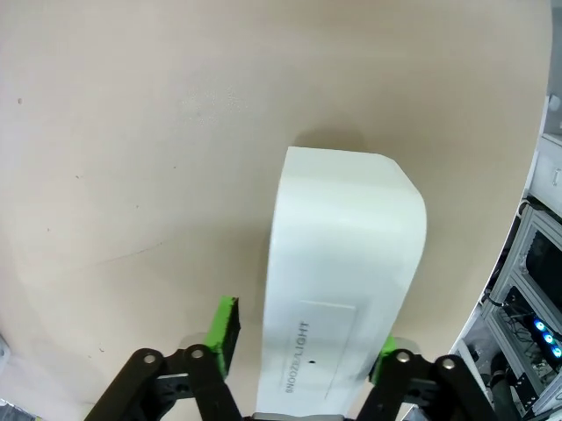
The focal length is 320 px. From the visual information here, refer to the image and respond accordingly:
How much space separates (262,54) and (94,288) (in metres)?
0.187

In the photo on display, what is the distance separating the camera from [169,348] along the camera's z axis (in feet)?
0.728

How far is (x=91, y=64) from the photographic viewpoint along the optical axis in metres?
0.128

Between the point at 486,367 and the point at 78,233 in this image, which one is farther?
the point at 486,367

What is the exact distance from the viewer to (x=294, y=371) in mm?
110

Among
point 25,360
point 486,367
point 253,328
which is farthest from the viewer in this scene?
point 486,367

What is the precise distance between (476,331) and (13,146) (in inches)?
70.46

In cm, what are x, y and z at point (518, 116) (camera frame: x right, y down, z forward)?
(13.1, -5.6, 13.5)

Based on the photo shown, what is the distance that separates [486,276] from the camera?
0.613ft

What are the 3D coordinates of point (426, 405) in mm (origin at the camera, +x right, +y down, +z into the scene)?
(51, 66, 90)

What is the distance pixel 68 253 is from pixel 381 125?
207 millimetres

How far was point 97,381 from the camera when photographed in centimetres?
26.0

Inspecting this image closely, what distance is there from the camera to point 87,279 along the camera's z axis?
7.55 inches

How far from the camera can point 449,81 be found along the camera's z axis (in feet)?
0.428

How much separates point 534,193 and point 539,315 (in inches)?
19.85

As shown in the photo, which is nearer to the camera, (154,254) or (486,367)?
(154,254)

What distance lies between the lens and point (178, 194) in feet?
0.528

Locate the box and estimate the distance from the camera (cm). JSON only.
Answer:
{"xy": [347, 264], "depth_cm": 8.7}
